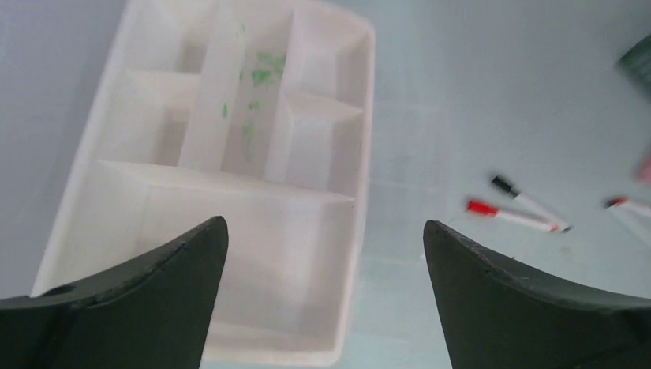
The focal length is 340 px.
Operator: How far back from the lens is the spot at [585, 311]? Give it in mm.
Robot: 55mm
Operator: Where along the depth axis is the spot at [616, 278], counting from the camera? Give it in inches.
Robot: 15.4in
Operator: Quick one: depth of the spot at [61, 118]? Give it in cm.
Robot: 37.6cm
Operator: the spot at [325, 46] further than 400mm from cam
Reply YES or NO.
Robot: NO
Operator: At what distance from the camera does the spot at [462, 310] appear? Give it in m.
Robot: 0.107m
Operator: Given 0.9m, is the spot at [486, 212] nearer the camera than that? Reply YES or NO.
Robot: YES
